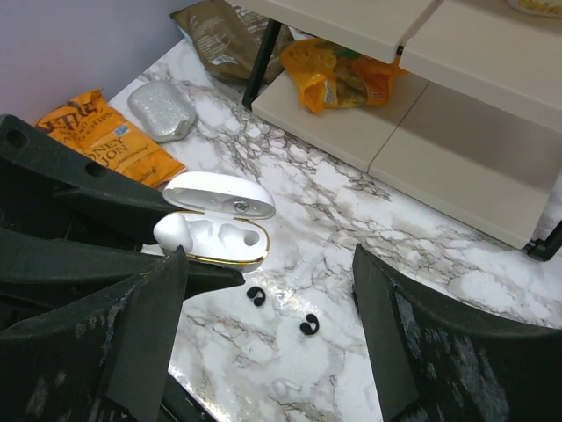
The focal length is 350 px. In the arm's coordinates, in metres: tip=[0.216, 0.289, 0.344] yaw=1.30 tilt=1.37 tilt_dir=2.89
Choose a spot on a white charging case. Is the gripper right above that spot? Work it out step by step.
White charging case: pixel (212, 243)
Where the gripper would land: (304, 351)
Error right in the picture ≈ -0.027 m
Error up in the picture ≈ 0.012 m
Picture right, in the arm's axes = (cos(yaw), sin(yaw)) = (cos(1.30), sin(1.30)) = (0.267, 0.964)
Picture up, in the arm's axes = (-sin(yaw), cos(yaw)) = (-0.964, 0.267)
Move = error right × picture right + error up × picture up = -0.027 × (0.267, 0.964) + 0.012 × (-0.964, 0.267) = (-0.019, -0.023) m
New position = tip + move = (0.216, 0.289) + (-0.019, -0.023) = (0.197, 0.266) m
Length of the move = √((-0.019)² + (-0.023)²) = 0.030 m
Lined up (within 0.02 m)? 0.030 ≥ 0.02, so no
